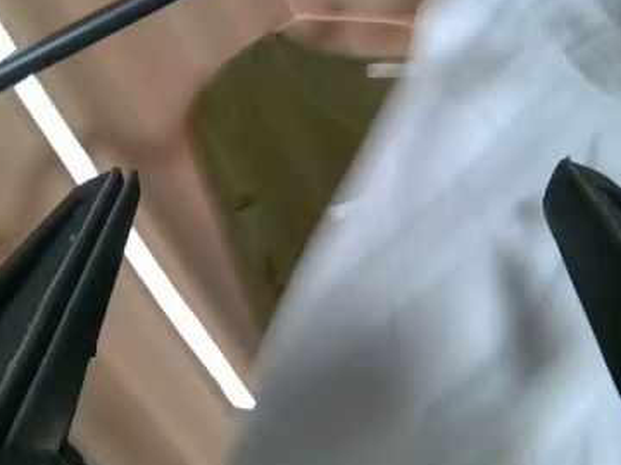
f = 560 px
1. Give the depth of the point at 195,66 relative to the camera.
Approx. 71.2 centimetres
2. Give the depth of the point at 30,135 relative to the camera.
Approx. 66.5 centimetres
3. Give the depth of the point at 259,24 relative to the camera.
Approx. 72.2 centimetres
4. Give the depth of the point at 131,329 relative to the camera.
Approx. 81.9 centimetres
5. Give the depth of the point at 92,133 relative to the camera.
Approx. 69.4 centimetres
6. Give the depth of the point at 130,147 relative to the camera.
Approx. 71.6 centimetres
